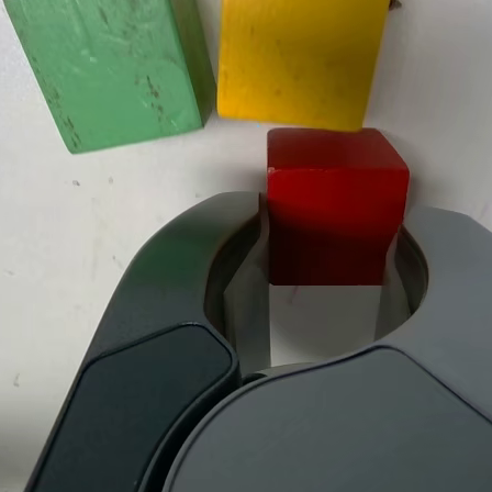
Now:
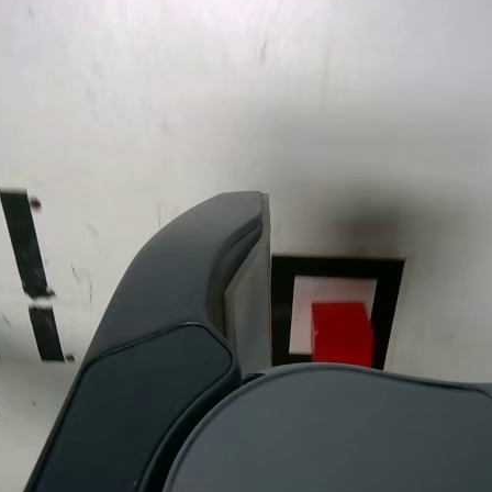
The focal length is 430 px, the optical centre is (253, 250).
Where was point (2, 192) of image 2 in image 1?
out of view
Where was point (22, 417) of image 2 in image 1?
out of view
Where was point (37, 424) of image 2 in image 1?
out of view
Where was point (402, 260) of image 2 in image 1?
out of view
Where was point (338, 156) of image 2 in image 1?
hidden
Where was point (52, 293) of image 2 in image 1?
out of view
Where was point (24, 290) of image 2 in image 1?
out of view
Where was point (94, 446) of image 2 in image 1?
on the gripper
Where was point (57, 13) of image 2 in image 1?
out of view
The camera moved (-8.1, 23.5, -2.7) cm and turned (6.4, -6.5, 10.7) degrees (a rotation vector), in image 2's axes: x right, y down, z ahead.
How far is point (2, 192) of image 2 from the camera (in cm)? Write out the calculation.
Match in image 1: out of view, so can't triangulate
Depth ~ 29.9 cm
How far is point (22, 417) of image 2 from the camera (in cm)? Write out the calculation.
Match in image 1: out of view, so can't triangulate
Depth ~ 39.3 cm
